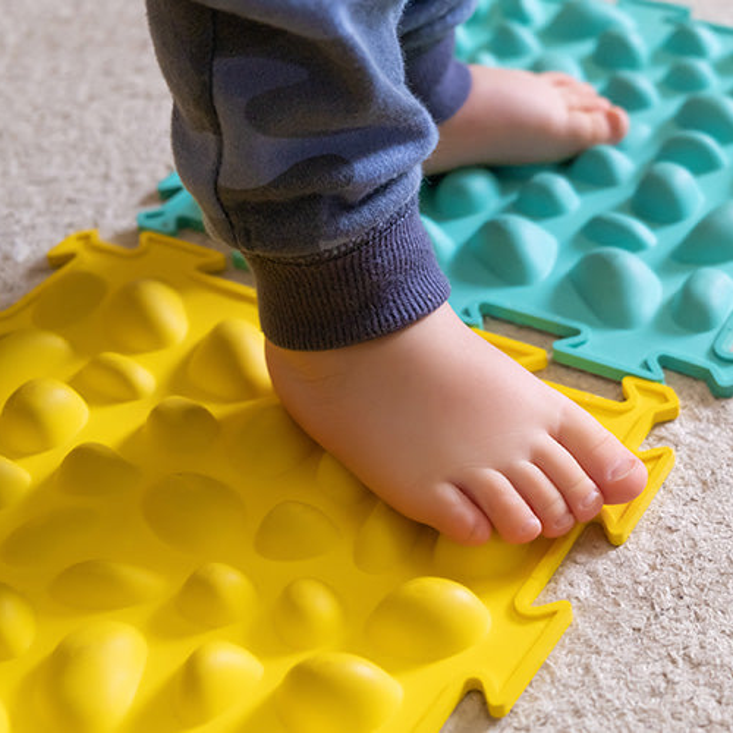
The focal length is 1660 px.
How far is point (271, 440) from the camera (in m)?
0.580
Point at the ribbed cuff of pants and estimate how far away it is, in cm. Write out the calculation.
Position in the image: (351, 288)
Opposite edges: (260, 314), (437, 263)
Size in the image = √((437 − 260)² + (314 − 263)²) = 184 px
True size ≈ 6.2 cm
Distance from the camera = focal length × true size ÷ size in the image = 1660 × 6.2 ÷ 184 = 55.9 cm
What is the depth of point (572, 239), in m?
0.681
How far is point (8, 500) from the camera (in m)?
0.565
